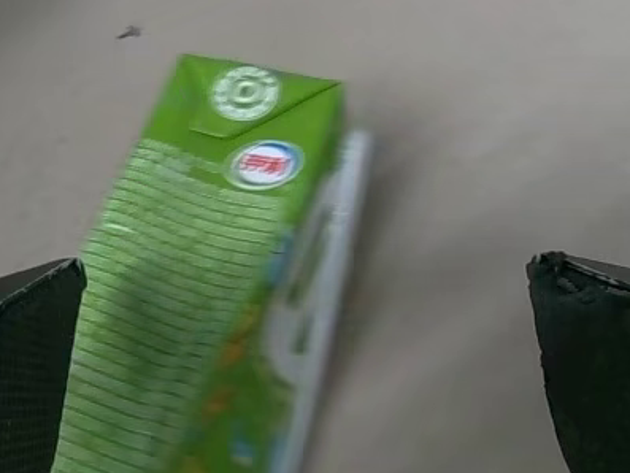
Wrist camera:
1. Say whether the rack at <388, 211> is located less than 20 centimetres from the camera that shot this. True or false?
I can't answer that: there isn't a rack in the photo.
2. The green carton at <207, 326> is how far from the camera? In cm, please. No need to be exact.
11 centimetres
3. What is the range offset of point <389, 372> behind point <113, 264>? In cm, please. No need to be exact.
3 centimetres
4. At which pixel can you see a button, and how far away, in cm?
There isn't a button in this view.
